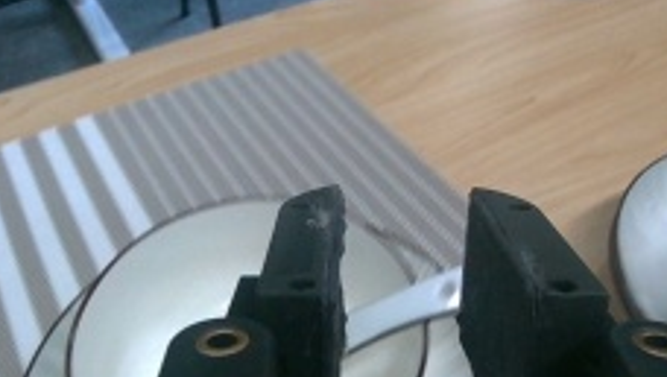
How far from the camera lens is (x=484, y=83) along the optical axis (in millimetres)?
428

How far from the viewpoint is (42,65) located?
1.593 m

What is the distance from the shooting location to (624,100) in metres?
0.411

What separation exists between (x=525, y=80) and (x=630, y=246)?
0.587ft

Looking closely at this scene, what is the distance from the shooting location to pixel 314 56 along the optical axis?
452mm

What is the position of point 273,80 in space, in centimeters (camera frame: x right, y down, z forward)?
(-4.0, -7.2, 43.2)

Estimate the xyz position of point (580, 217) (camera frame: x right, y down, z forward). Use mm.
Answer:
(132, 16, 336)

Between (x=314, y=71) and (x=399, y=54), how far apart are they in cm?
6.3

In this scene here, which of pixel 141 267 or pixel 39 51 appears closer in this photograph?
pixel 141 267

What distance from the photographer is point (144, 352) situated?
0.735 feet

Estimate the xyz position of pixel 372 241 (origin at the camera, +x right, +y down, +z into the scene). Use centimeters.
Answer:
(1.4, 1.9, 22.9)

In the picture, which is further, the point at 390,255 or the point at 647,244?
the point at 647,244

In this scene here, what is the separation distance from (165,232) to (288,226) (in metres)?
0.151

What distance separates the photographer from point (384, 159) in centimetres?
37.2

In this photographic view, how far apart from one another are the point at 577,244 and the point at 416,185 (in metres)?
0.091

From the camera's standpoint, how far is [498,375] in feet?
0.283

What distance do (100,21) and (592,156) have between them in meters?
1.549

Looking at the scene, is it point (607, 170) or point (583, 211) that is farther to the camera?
point (607, 170)

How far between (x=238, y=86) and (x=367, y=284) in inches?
9.24

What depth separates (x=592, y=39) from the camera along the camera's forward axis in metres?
0.466

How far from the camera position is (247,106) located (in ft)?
1.349

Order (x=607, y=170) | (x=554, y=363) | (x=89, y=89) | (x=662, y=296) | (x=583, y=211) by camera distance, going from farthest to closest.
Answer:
(x=89, y=89) → (x=607, y=170) → (x=583, y=211) → (x=662, y=296) → (x=554, y=363)

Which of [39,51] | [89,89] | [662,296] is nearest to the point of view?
[662,296]
